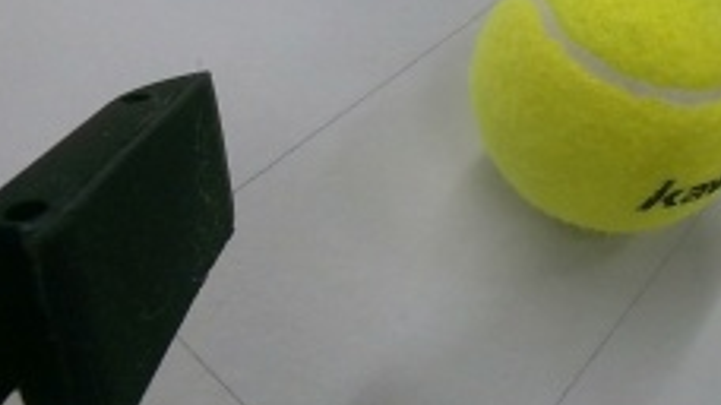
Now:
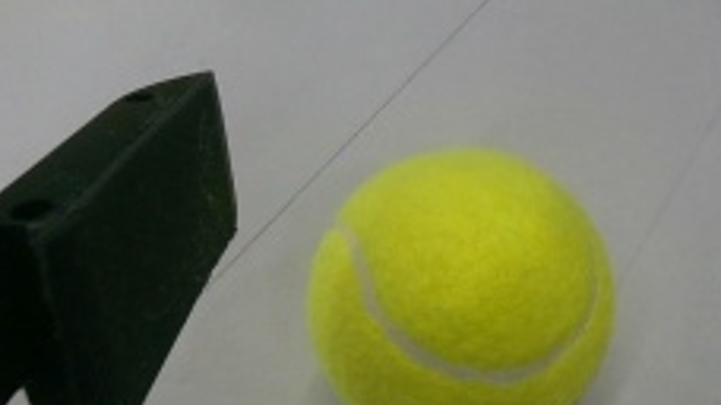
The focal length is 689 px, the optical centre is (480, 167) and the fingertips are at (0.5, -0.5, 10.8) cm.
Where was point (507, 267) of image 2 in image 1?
out of view
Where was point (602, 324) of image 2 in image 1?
out of view
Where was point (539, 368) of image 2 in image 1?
[712, 98]
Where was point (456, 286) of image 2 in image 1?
[638, 5]
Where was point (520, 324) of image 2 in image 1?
[699, 46]
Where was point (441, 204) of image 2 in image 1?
out of view
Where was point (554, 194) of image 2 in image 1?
out of view
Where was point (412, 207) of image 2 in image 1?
out of view
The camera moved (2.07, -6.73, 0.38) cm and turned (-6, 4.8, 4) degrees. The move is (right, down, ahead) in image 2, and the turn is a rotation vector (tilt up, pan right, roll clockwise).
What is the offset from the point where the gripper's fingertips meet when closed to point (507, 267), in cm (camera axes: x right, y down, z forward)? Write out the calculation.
In image 1: out of view, so can't triangulate
Depth: about 12.6 cm
Right of the camera = (x - centre x) * depth / focal length = (507 - 480) * 12.6 / 689 = 0.5 cm
Down from the camera = (y - centre y) * depth / focal length = (267 - 167) * 12.6 / 689 = 1.8 cm
From the fingertips = (right, down, depth) - fingertips = (0.5, 1.8, 12.6) - (0.5, -0.5, 10.8) = (0.0, 2.3, 1.8) cm
Would the fingertips close on that exact spot? no
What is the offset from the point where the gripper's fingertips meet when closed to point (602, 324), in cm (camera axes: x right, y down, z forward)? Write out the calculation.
In image 1: out of view, so can't triangulate
Depth: about 14.0 cm
Right of the camera = (x - centre x) * depth / focal length = (602 - 480) * 14.0 / 689 = 2.5 cm
Down from the camera = (y - centre y) * depth / focal length = (324 - 167) * 14.0 / 689 = 3.2 cm
From the fingertips = (right, down, depth) - fingertips = (2.5, 3.2, 14.0) - (0.5, -0.5, 10.8) = (2.0, 3.7, 3.2) cm
Would the fingertips close on that exact spot? no
